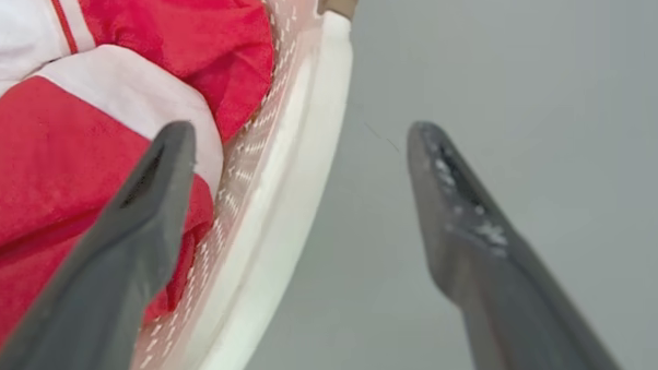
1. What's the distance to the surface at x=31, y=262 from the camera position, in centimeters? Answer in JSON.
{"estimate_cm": 22.2}
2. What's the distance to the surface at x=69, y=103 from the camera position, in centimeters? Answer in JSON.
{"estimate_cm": 22.0}
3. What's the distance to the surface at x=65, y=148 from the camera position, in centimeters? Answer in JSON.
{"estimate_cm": 22.1}
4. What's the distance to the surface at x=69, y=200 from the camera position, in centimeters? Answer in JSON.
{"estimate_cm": 22.5}
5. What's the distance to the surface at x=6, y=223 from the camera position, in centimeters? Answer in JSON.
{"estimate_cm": 21.6}
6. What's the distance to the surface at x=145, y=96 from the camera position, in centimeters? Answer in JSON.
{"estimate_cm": 23.7}
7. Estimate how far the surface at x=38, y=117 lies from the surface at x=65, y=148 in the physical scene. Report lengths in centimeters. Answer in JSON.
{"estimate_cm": 1.7}
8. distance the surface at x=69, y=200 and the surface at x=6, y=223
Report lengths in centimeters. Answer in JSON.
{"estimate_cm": 2.6}
